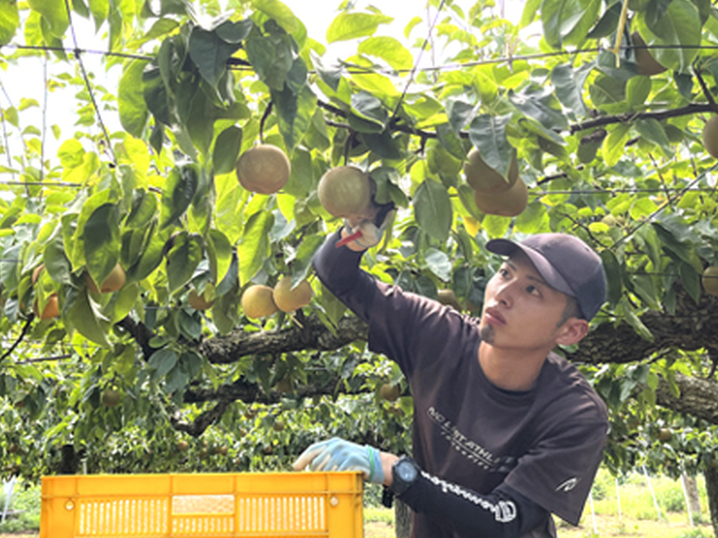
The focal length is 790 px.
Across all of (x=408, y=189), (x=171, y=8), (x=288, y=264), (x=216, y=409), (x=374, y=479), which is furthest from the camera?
(x=216, y=409)

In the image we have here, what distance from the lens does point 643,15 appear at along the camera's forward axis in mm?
1685

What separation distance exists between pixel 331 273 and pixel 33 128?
7.72ft

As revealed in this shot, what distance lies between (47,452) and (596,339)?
30.7 feet

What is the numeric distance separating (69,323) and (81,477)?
41.0 inches

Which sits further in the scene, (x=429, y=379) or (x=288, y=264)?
(x=288, y=264)

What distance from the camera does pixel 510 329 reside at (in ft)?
7.38

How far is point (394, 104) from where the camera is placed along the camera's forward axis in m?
1.88

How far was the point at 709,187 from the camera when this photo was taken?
12.8 feet

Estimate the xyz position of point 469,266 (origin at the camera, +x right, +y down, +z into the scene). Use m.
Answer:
(0.52, -0.01, 3.83)

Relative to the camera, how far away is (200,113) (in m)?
1.59

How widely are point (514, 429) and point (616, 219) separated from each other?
1.56 m

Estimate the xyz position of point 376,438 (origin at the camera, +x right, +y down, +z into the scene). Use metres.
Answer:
(0.26, 2.75, 12.94)

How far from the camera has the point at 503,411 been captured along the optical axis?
226cm

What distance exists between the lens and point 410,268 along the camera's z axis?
12.8ft

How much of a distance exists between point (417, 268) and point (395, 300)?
1439mm

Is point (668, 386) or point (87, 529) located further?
point (668, 386)

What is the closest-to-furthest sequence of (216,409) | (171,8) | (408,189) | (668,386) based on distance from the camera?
(171,8) < (408,189) < (668,386) < (216,409)

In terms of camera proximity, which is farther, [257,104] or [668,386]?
[668,386]

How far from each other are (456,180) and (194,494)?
40.1 inches

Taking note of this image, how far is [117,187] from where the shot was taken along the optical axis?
6.62ft

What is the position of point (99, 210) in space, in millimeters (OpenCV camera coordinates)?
(-664, -150, 1973)

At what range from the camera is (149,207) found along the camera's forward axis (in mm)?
2029
